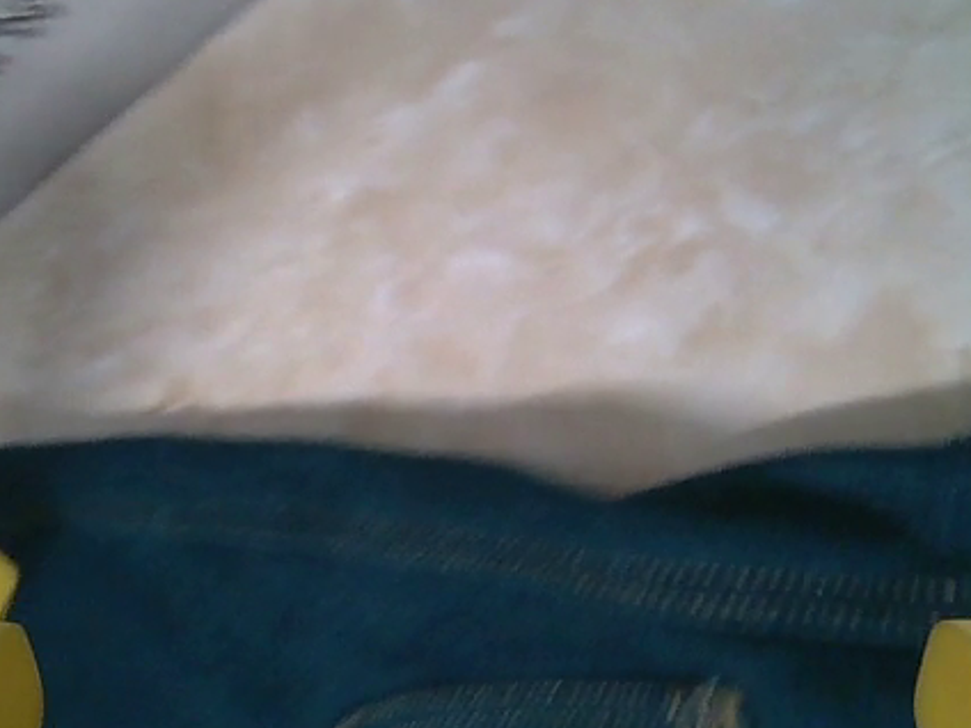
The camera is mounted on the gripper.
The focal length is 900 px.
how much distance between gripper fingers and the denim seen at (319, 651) 173 millimeters from the fingertips.
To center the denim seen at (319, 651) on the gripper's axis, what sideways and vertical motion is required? Go 43 millimeters to the left and 118 millimeters down.
